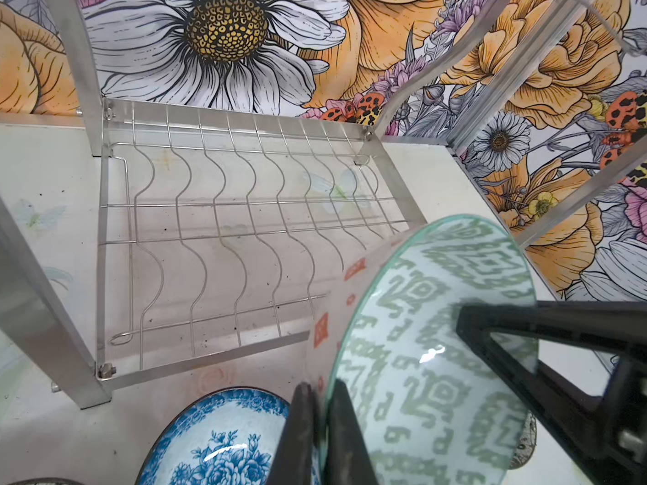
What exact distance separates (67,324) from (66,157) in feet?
0.97

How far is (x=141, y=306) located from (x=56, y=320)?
0.17m

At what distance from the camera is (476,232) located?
123 mm

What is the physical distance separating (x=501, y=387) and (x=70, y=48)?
0.40 m

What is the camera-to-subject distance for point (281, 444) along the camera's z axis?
72 millimetres

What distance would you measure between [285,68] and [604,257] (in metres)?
0.63

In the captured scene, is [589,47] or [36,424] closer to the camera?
[36,424]

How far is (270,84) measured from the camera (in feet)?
1.55

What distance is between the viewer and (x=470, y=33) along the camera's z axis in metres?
0.33

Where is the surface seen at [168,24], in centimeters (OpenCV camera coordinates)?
(-18.8, -24.7, 35.9)

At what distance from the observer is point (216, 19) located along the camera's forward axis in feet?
1.22

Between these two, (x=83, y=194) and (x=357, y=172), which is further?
(x=357, y=172)

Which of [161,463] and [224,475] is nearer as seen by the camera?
[161,463]

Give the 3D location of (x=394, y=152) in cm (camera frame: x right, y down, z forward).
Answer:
(14.2, -17.1, 61.3)

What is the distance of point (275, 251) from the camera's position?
385mm

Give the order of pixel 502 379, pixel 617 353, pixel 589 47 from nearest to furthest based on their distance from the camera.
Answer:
pixel 617 353, pixel 502 379, pixel 589 47

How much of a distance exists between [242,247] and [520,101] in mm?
640

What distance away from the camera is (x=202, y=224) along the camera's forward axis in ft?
1.21

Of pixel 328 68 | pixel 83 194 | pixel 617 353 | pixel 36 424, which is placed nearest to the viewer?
pixel 617 353

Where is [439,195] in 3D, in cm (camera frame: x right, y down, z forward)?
(22.0, -8.5, 58.5)

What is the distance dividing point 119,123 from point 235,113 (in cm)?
13.7

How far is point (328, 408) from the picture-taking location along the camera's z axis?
8.3 cm

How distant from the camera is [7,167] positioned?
0.32 m
